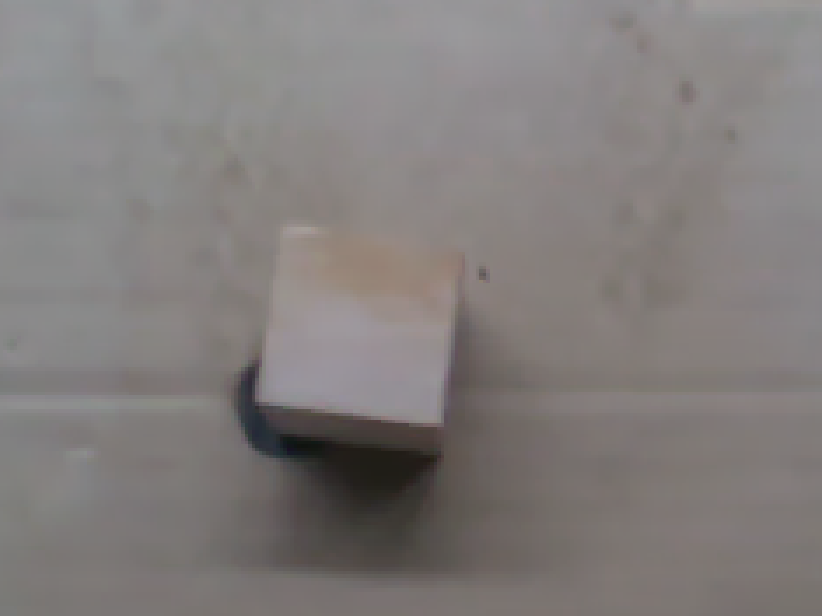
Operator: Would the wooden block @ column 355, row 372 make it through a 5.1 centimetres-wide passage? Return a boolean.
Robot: True
